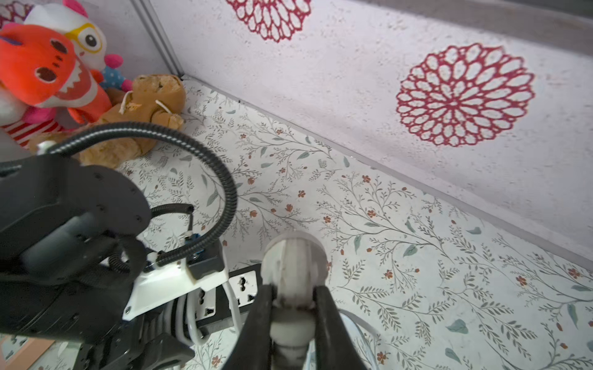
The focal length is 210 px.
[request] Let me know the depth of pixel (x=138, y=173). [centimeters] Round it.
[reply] About 49 centimeters from the camera.
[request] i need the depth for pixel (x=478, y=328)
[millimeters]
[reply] Maybe 327 millimeters.
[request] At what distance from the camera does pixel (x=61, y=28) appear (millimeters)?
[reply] Estimated at 399 millimeters.
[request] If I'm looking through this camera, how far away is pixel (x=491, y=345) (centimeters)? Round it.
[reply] Around 32 centimeters.
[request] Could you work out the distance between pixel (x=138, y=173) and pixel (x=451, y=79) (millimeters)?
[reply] Somewhere around 645 millimeters.
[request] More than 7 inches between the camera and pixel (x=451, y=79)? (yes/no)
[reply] yes
